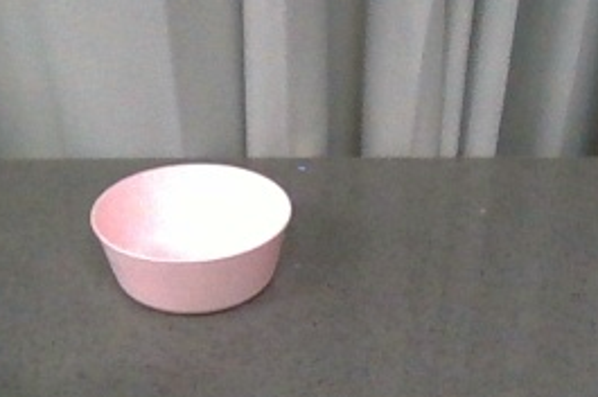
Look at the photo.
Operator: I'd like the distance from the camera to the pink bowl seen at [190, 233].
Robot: about 596 mm
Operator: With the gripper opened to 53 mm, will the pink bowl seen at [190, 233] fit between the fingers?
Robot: no
